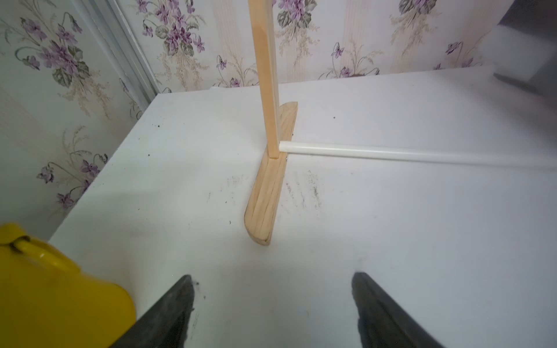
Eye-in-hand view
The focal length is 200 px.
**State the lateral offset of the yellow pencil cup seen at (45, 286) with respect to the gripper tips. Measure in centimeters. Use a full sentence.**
The left/right displacement of the yellow pencil cup seen at (45, 286) relative to the tool tip is 12.5 centimeters to the left.

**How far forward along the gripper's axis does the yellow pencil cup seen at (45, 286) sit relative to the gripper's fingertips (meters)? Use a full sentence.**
The approach depth from the fingertips to the yellow pencil cup seen at (45, 286) is about 0.006 meters.

